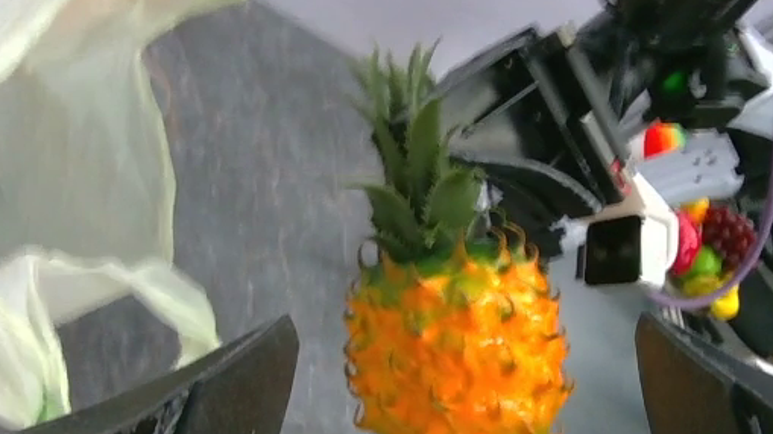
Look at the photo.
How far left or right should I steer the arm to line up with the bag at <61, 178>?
10.5 in left
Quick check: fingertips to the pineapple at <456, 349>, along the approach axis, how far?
1.5 in
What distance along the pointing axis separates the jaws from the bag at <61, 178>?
8.0 in
